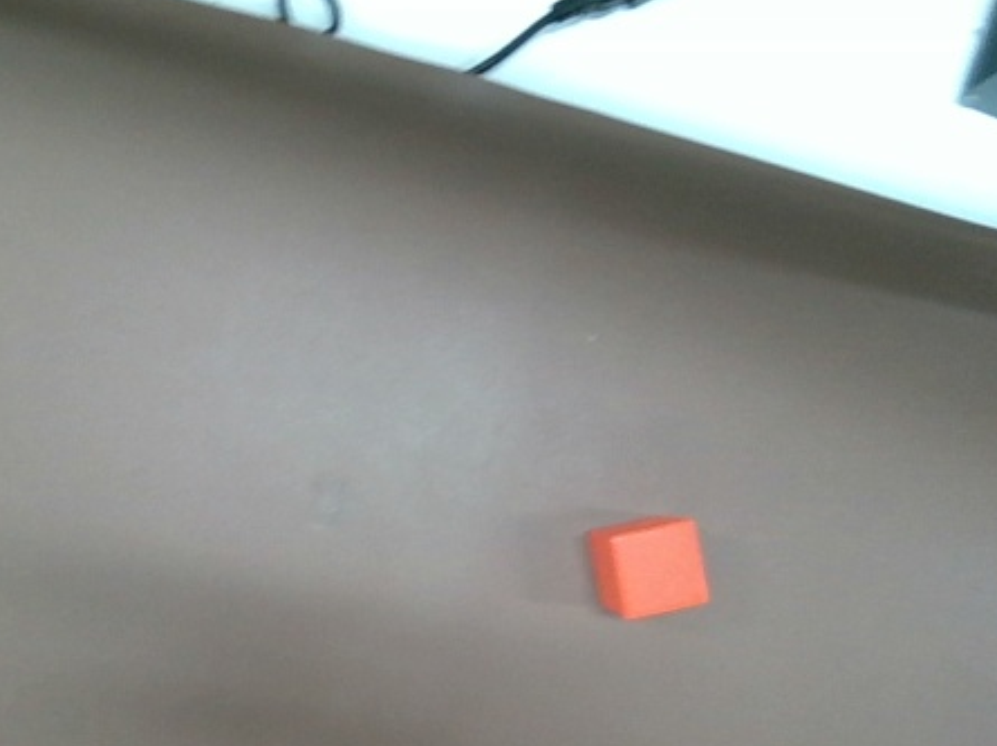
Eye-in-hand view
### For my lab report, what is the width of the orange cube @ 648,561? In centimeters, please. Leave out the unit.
6

